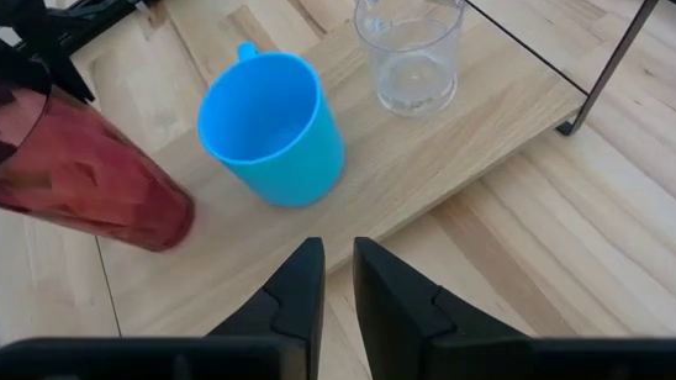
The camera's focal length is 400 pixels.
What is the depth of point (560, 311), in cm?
28.1
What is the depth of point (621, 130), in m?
0.318
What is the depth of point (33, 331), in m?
0.412
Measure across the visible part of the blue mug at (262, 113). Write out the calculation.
Physical size ≈ 11.2 cm
Edge pixels: (216, 81), (341, 169)
Size in pixels = √((341 - 216)² + (169 - 81)²) = 153 px
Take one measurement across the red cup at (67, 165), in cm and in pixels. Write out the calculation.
Physical size ≈ 7.7 cm
Edge pixels: (52, 220), (85, 104)
Size in pixels = √((85 - 52)² + (220 - 104)²) = 121 px
